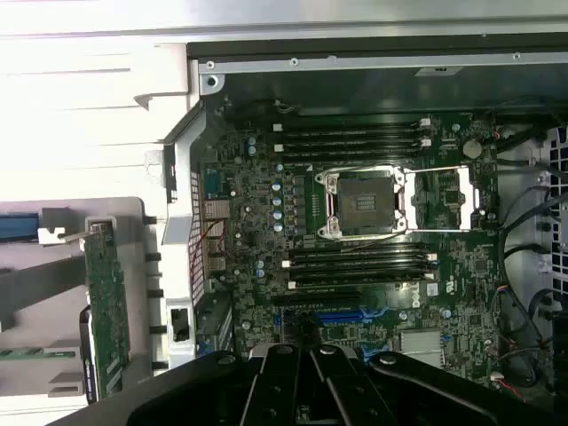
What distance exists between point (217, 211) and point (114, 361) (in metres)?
0.170

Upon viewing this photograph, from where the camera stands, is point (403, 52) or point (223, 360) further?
point (403, 52)

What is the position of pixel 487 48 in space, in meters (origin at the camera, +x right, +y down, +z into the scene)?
(0.125, -0.103, 0.211)

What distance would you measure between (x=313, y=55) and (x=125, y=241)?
0.841 feet

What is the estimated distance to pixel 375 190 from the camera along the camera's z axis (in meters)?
0.360

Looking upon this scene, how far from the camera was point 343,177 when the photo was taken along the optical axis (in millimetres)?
360

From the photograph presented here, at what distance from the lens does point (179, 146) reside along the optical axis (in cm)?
22.1

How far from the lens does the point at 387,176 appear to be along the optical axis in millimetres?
360

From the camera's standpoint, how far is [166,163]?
222 millimetres

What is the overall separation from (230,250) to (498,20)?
0.369m

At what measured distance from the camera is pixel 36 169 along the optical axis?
37.1 cm

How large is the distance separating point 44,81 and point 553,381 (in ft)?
1.969

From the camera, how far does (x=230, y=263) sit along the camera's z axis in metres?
0.357

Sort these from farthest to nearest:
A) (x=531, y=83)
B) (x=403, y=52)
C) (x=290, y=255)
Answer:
(x=290, y=255) > (x=531, y=83) > (x=403, y=52)

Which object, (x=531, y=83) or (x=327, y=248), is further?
(x=327, y=248)

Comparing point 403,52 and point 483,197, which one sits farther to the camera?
point 483,197

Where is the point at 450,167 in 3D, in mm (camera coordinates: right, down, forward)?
(163, -48, 338)

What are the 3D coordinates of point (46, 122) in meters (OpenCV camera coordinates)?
(-0.253, -0.102, 0.369)

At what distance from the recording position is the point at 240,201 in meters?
0.358

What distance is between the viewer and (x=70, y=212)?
0.367 metres

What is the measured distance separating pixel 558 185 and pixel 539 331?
0.505 ft

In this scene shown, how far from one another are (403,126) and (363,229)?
0.113 meters

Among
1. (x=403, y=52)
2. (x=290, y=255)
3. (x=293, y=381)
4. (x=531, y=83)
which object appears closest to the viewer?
(x=293, y=381)
